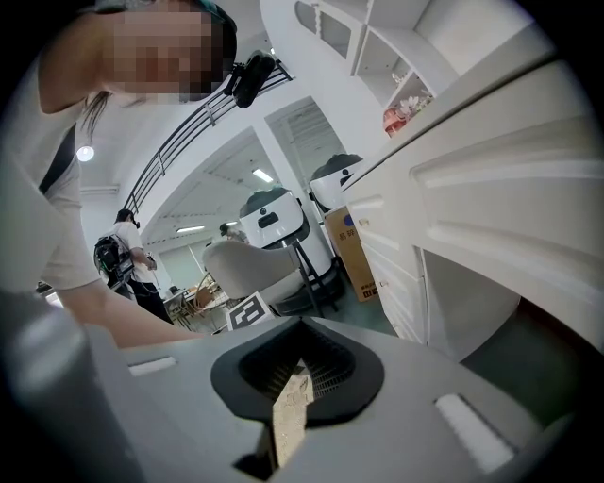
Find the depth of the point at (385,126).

38.2 centimeters.

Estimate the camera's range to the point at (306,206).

180.1 centimeters.

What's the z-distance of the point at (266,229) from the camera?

112.1 centimeters.

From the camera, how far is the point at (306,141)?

312.6 centimeters.

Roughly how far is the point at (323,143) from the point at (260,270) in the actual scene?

424.4 centimeters.

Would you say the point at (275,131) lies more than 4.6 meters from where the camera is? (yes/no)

No.

